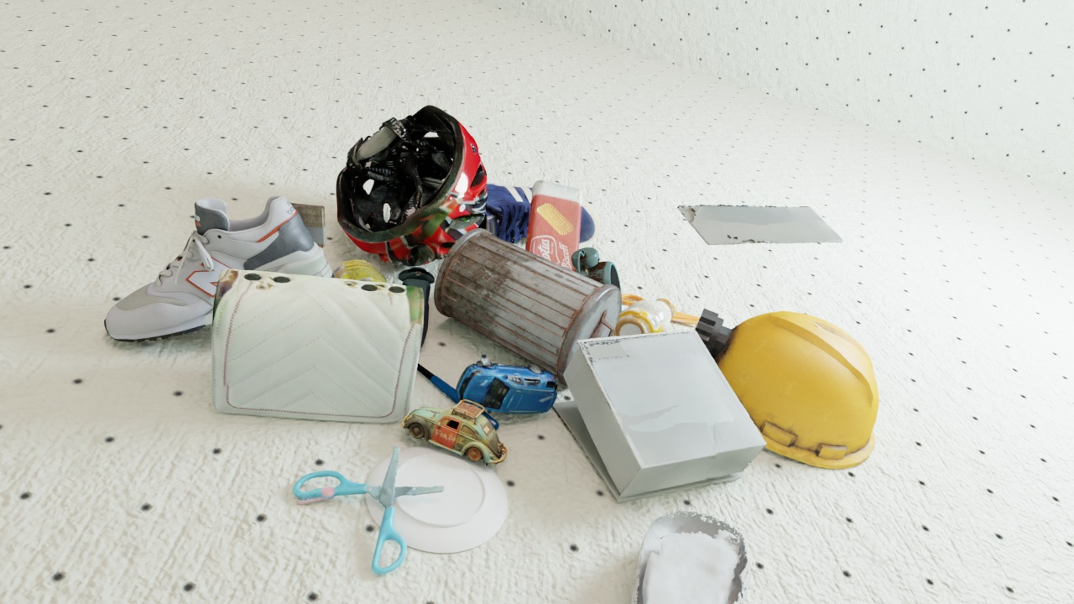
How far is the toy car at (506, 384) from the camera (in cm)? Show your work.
Opposite edges: (459, 378), (555, 402)
Real size across the line of sight ≈ 10.7 cm
Size in the image = √((555 − 459)² + (402 − 378)²) = 99 px
Focal length ≈ 770 px
Depth = focal length × real size / size in the image = 770 × 10.7 / 99 = 83.2 cm
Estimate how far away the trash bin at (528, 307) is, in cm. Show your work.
Opposite edges: (455, 241), (610, 334)
Real size across the line of sight ≈ 22.0 cm
Size in the image = √((610 − 455)² + (334 − 241)²) = 181 px
Depth = focal length × real size / size in the image = 770 × 22.0 / 181 = 93.6 cm
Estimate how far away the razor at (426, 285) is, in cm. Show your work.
Opposite edges: (399, 272), (424, 343)
Real size across the line of sight ≈ 9.4 cm
Size in the image = √((424 − 399)² + (343 − 272)²) = 75 px
Depth = focal length × real size / size in the image = 770 × 9.4 / 75 = 96.5 cm
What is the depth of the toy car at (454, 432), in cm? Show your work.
Opposite edges: (406, 416), (507, 456)
Real size across the line of sight ≈ 11.1 cm
Size in the image = √((507 − 406)² + (456 − 416)²) = 109 px
Depth = focal length × real size / size in the image = 770 × 11.1 / 109 = 78.4 cm
